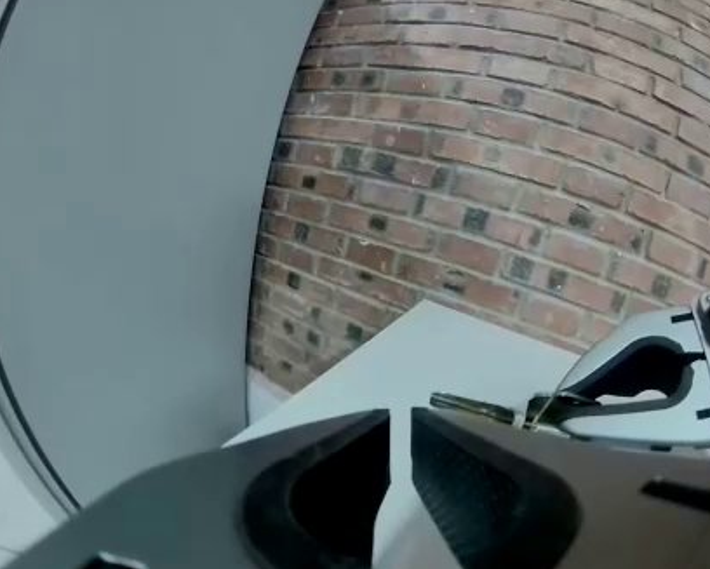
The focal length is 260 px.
(1) Depth to point (512, 150), please. (Unit: centimeters)
Solution: Looks like 36.8 cm.
(2) Depth to point (547, 275), please. (Unit: centimeters)
Solution: Looks like 37.4 cm.
(3) Depth to point (446, 364), please. (Unit: centimeters)
Solution: Looks like 27.5 cm.
(4) Depth to point (484, 378), please. (Unit: centimeters)
Solution: Looks like 26.0 cm.
(5) Depth to point (444, 140), please. (Unit: centimeters)
Solution: Looks like 42.2 cm.
